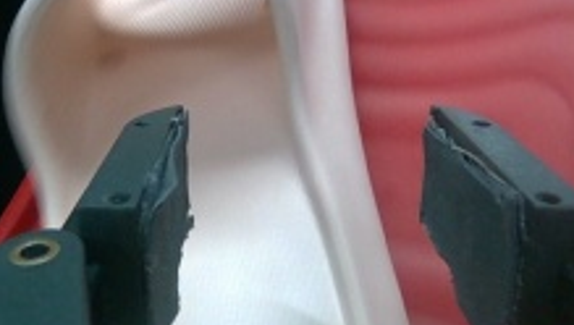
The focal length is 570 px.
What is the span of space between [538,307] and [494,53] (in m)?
0.13

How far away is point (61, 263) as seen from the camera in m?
0.06

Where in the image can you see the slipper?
(281, 129)

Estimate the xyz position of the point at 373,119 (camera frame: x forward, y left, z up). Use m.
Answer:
(0.194, -0.029, 0.015)

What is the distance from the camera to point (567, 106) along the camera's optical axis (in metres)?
0.18

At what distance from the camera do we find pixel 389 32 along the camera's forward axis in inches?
8.13

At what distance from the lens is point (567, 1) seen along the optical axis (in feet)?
0.62

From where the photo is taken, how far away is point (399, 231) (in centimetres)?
17.8

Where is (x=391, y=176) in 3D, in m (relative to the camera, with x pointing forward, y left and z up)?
(0.184, -0.033, -0.004)

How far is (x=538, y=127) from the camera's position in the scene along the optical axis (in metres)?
0.18

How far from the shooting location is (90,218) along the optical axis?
2.80 inches

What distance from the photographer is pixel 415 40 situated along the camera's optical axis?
20.2 cm
